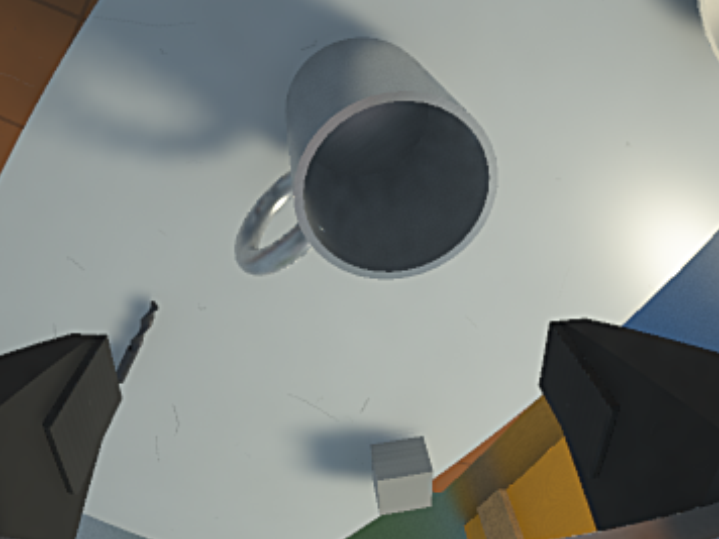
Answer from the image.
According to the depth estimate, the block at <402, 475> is 33.8 cm from the camera.
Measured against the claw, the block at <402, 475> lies right.
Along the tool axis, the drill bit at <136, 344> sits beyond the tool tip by 17.1 cm.
